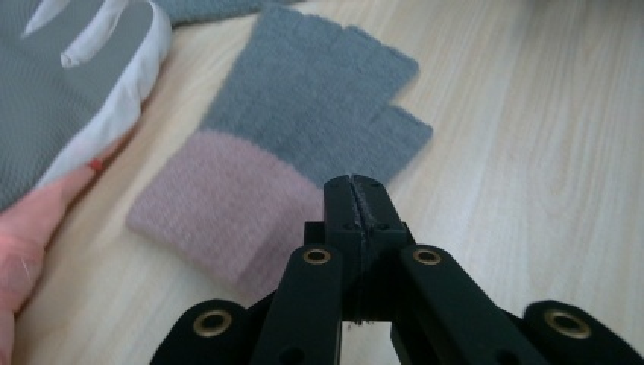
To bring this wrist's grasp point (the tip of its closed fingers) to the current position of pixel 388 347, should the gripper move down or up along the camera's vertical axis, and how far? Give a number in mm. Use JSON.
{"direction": "down", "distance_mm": 58}

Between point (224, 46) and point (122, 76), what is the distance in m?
0.062

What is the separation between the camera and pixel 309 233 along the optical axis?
8.9cm

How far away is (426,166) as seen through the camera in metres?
0.165

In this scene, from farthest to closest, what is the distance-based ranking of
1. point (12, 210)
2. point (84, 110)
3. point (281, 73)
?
point (281, 73) > point (84, 110) > point (12, 210)

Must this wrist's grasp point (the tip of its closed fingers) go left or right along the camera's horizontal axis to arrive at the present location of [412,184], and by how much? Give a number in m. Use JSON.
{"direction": "right", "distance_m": 0.034}

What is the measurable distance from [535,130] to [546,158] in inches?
0.70

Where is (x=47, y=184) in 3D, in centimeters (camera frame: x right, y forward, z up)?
(-10.2, 12.2, -0.1)

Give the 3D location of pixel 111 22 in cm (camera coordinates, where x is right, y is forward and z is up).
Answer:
(-10.2, 15.9, 7.8)

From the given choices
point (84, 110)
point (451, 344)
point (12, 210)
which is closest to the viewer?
point (451, 344)

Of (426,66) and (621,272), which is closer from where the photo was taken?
(621,272)

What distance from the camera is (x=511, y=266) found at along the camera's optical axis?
0.480 feet

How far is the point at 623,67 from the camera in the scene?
0.659ft

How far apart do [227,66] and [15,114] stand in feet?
0.311

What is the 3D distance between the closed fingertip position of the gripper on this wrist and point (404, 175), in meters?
0.059

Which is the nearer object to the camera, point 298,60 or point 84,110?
point 84,110

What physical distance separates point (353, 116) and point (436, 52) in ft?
0.252

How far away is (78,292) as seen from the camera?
13.1cm

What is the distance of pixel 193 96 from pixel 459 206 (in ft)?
0.477

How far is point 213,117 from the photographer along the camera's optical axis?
0.164 meters

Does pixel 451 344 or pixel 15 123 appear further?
pixel 15 123

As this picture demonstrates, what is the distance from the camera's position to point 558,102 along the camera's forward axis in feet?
0.612

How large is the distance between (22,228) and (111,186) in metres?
0.039

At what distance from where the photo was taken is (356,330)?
5.18 inches

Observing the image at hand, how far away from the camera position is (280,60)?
0.177 meters

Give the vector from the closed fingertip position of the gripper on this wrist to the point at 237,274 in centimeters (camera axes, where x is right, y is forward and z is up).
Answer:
(-4.3, 1.8, -2.9)

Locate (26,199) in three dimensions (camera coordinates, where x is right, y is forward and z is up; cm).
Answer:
(-10.6, 11.7, -0.6)
